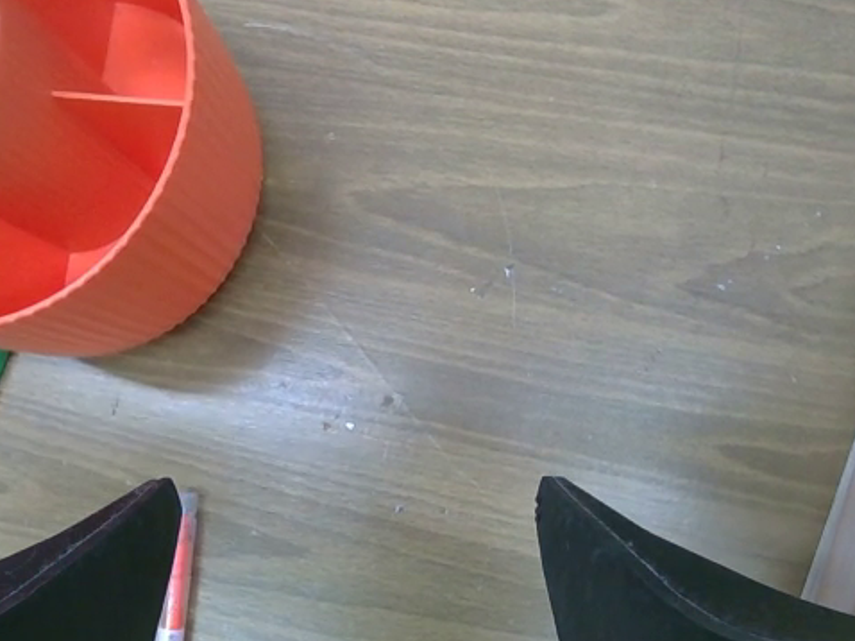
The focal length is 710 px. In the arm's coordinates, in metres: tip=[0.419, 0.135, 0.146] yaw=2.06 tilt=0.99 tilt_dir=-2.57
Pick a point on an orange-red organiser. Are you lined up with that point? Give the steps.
Orange-red organiser: pixel (74, 212)
Spot straight below the gripper: (411, 490)
Offset right in the picture: about -0.113 m
Offset up in the picture: about 0.099 m
Picture right, in the arm's axes = (cos(yaw), sin(yaw)) = (cos(2.06), sin(2.06)) = (-0.470, 0.883)
Picture up, in the arm's axes = (-sin(yaw), cos(yaw)) = (-0.883, -0.470)
Move = offset right * picture right + offset up * picture up = -0.113 * (-0.470, 0.883) + 0.099 * (-0.883, -0.470) = (-0.034, -0.146) m
New position = tip + move = (0.419, 0.135) + (-0.034, -0.146) = (0.385, -0.011) m
Length of the move = sqrt((-0.034)^2 + (-0.146)^2) = 0.150 m
Lined up (within 0.02 m)? 0.150 >= 0.02, so no
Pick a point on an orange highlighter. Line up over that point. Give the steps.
Orange highlighter: pixel (172, 631)
Spot straight below the gripper: (411, 490)
Offset right in the picture: about -0.097 m
Offset up in the picture: about -0.055 m
Picture right, in the arm's axes = (cos(yaw), sin(yaw)) = (cos(2.06), sin(2.06)) = (-0.470, 0.883)
Picture up, in the arm's axes = (-sin(yaw), cos(yaw)) = (-0.883, -0.470)
Move = offset right * picture right + offset up * picture up = -0.097 * (-0.470, 0.883) + (-0.055) * (-0.883, -0.470) = (0.094, -0.060) m
New position = tip + move = (0.419, 0.135) + (0.094, -0.060) = (0.513, 0.075) m
Length of the move = sqrt(0.094^2 + (-0.060)^2) = 0.112 m
Lined up before moving (within 0.02 m)? 0.112 >= 0.02, so no
